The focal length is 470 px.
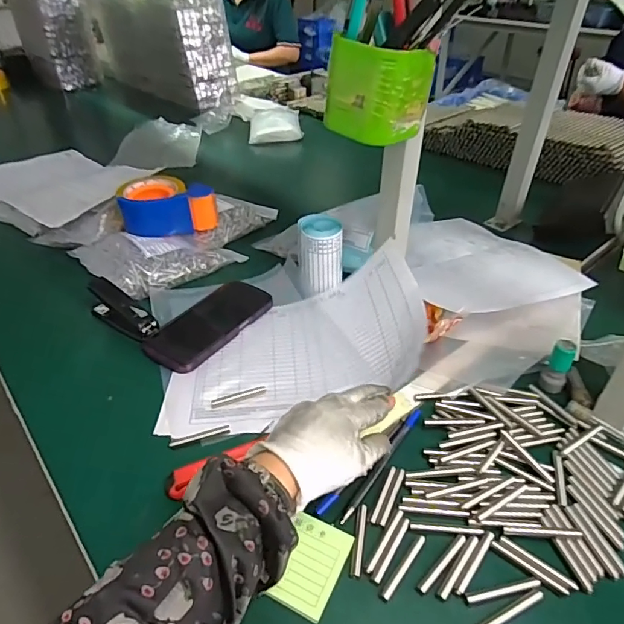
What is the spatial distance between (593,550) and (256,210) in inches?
26.09

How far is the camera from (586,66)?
131.0 cm

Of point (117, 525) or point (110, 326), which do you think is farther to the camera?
point (110, 326)

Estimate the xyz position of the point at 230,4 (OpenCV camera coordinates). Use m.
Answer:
(-0.382, -1.447, 2.223)

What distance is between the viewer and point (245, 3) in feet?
7.35

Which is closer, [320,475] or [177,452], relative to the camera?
[320,475]

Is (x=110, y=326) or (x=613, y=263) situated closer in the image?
(x=110, y=326)

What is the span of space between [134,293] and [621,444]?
23.21 inches

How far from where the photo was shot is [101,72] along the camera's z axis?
187.0 cm

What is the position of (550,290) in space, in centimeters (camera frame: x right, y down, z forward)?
(30.0, -2.7, 59.4)

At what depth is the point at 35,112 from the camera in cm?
205.8

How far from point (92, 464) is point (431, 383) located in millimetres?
348

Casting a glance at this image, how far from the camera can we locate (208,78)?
1.49 metres

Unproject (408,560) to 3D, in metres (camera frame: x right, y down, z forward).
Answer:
(0.075, 0.193, 0.367)

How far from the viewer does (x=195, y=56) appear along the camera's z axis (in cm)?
143.4

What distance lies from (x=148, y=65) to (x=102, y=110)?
36.7 centimetres

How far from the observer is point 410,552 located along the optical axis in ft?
1.22

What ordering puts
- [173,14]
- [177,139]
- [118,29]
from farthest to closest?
[118,29]
[173,14]
[177,139]

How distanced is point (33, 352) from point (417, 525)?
48.1 centimetres

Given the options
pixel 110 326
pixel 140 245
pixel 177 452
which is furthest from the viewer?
pixel 140 245

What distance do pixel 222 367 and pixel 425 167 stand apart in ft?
2.77

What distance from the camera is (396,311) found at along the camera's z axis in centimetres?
53.1

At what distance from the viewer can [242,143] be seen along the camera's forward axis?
138.8 centimetres
